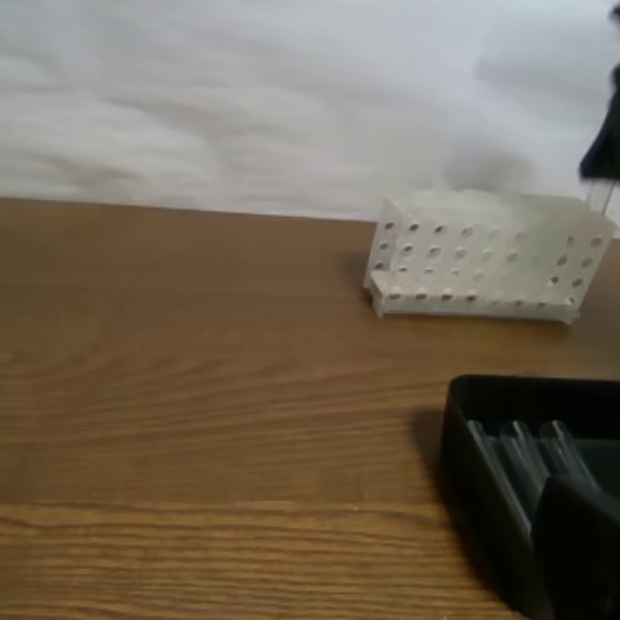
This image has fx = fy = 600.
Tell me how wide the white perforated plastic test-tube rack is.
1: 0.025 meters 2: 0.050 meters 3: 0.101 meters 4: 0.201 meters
3: 0.101 meters
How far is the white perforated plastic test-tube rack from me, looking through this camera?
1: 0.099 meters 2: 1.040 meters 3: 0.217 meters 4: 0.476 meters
4: 0.476 meters
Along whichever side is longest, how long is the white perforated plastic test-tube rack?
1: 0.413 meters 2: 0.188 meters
2: 0.188 meters
